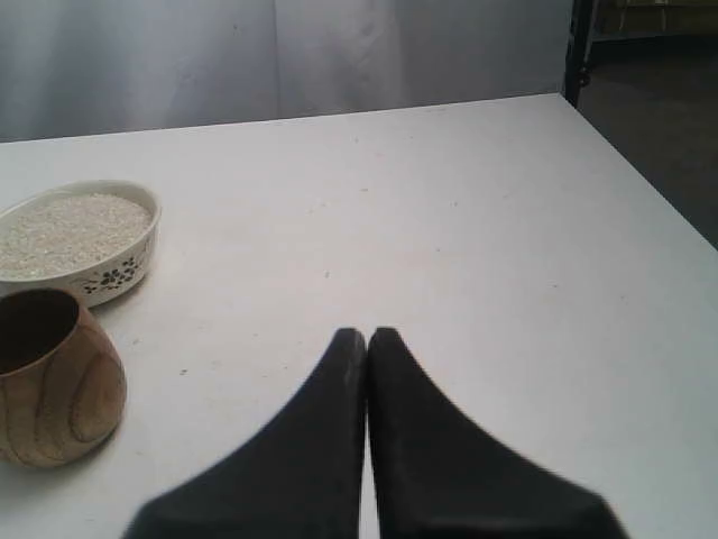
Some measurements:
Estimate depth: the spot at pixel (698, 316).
The camera is 36.6 cm from the spot at pixel (698, 316).

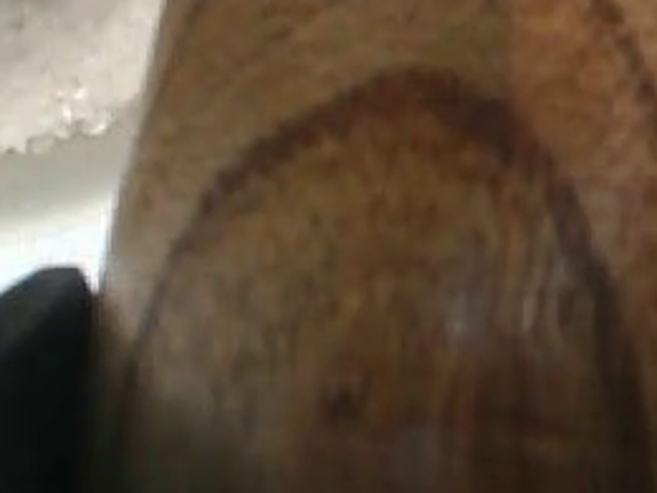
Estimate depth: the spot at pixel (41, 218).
The camera is 18.9 cm from the spot at pixel (41, 218).

